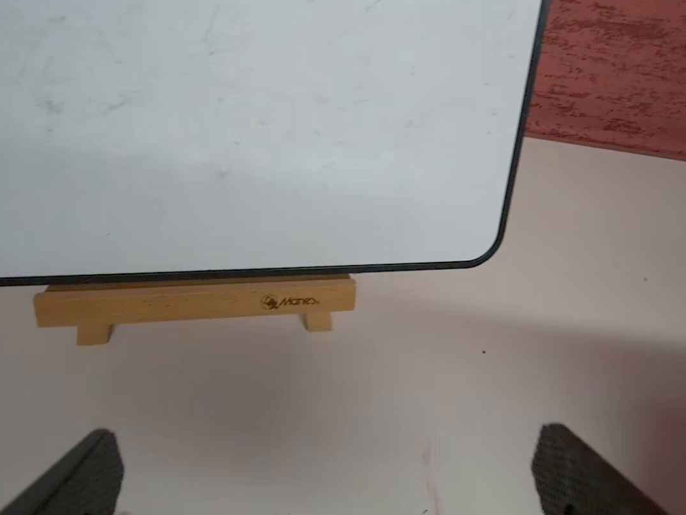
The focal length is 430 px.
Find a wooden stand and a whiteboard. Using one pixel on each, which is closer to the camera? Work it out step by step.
Wooden stand: at (193, 302), depth: about 26.5 cm
Whiteboard: at (144, 53), depth: about 23.3 cm
Comparison: 23.3 < 26.5
Closer to the camera: whiteboard
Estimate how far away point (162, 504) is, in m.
0.241
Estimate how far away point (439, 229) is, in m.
0.301
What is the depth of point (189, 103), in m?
0.245
